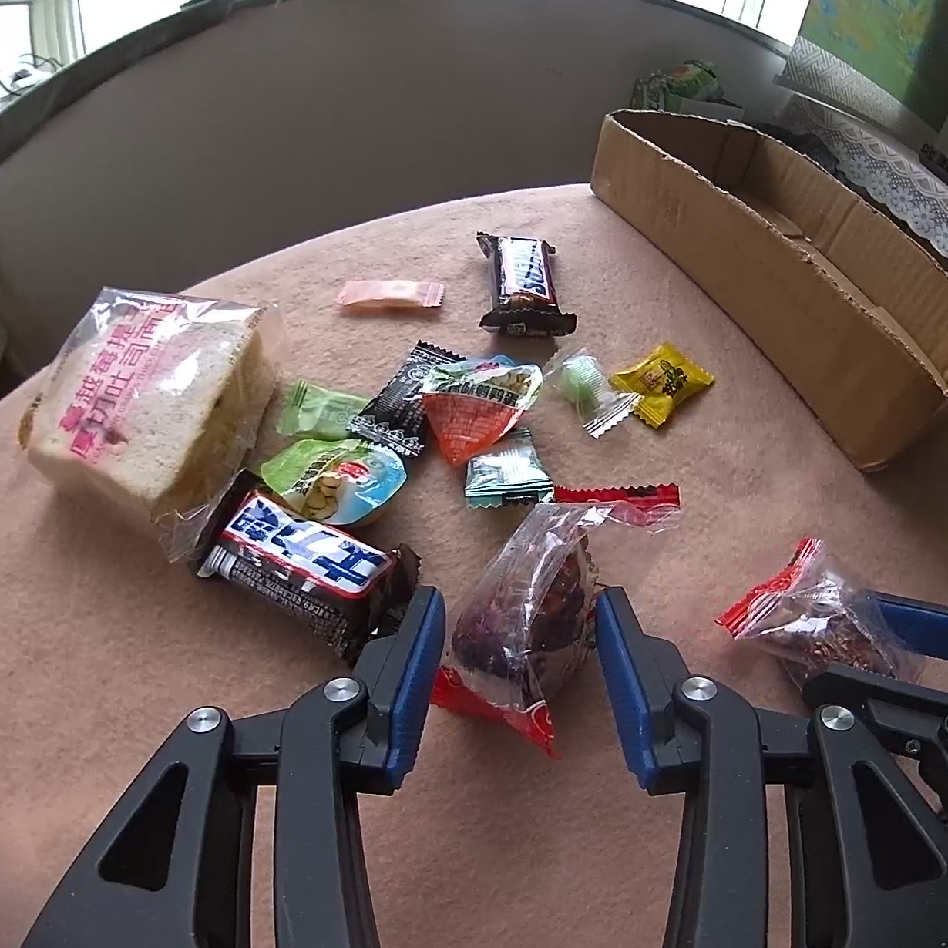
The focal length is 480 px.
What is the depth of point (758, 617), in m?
0.13
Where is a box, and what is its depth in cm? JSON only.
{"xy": [878, 339], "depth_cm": 13.9}
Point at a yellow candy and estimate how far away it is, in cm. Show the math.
Pixel: (668, 377)
Edge pixels: (644, 359), (680, 403)
Span in the image = √((680 - 644)² + (403 - 359)²) = 57 px
Real span ≈ 2.3 cm
Depth = focal length · real span / span in the image = 480 · 2.3 / 57 = 19.4 cm
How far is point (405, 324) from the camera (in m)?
0.20
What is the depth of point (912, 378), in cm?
13.2
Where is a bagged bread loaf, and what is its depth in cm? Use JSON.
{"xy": [142, 419], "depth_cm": 12.2}
